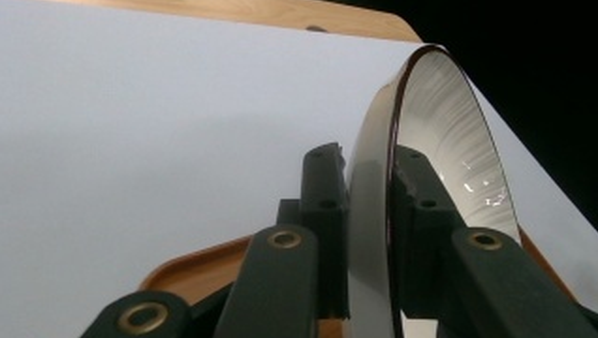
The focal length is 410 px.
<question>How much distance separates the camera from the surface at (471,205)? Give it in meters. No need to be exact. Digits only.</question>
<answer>0.20</answer>
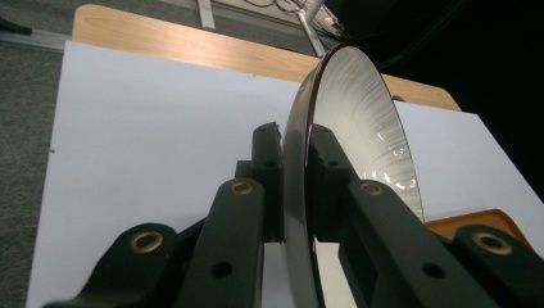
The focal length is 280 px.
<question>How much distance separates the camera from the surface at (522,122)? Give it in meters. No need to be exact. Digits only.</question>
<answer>1.07</answer>
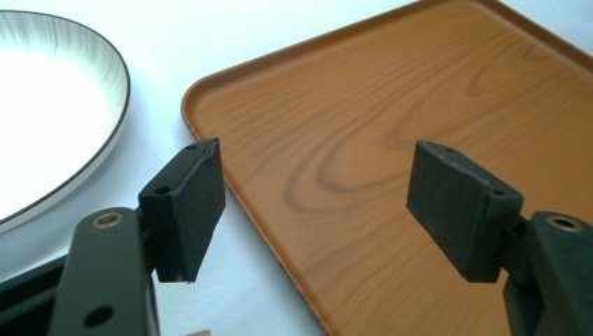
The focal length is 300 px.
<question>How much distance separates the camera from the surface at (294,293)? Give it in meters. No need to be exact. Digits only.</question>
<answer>0.17</answer>
